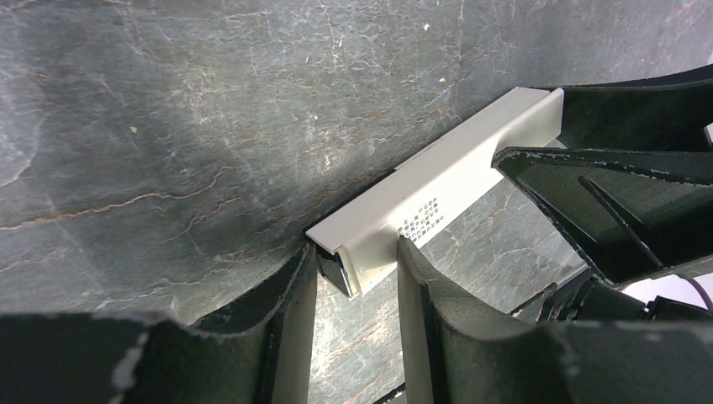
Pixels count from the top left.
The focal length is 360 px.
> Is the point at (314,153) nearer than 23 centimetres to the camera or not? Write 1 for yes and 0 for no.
1
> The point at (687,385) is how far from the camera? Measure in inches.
1.2 inches from the camera.
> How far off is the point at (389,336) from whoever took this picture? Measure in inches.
About 8.5 inches from the camera.
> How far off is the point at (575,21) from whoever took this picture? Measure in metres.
It's about 0.230 metres away.
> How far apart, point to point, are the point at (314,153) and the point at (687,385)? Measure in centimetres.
I get 12.1 centimetres.
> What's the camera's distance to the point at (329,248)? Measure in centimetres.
Roughly 13.4 centimetres from the viewpoint.
